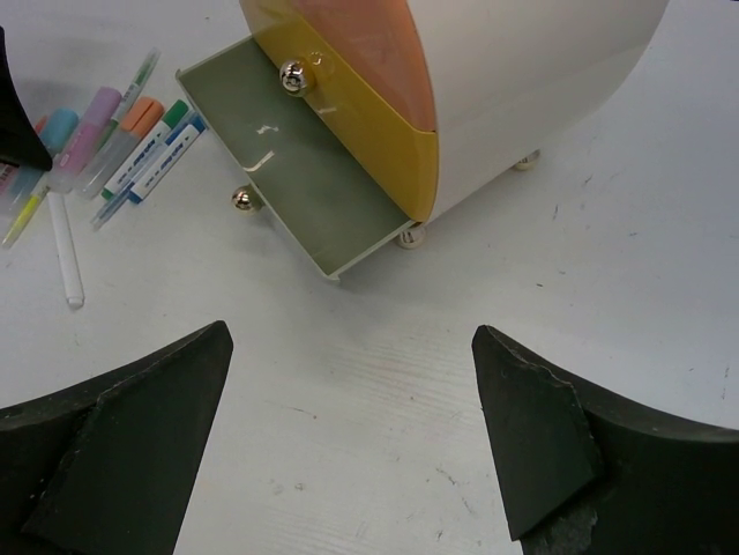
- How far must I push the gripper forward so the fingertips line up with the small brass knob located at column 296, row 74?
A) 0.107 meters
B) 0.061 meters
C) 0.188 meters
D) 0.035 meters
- C) 0.188 meters
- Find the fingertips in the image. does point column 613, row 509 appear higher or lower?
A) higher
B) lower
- B) lower
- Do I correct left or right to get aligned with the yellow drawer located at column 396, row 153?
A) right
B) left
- A) right
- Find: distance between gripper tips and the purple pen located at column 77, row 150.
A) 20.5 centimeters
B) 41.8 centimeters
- B) 41.8 centimeters
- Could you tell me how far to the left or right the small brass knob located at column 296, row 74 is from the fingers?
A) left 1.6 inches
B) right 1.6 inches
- A) left 1.6 inches
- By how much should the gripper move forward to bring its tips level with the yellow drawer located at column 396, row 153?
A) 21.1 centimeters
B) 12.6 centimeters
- B) 12.6 centimeters
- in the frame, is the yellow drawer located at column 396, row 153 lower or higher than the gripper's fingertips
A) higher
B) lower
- A) higher
